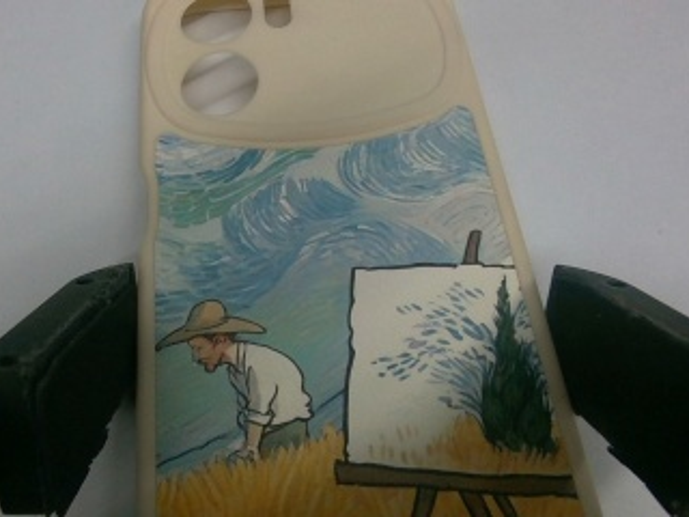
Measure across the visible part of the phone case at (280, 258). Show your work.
True span ~ 7.9 cm
Edge pixels: (143, 258), (526, 258)
Span in the image = 526 - 143 = 383 px
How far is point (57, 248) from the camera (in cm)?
11.1
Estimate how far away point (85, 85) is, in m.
0.127
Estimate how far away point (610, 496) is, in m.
0.090
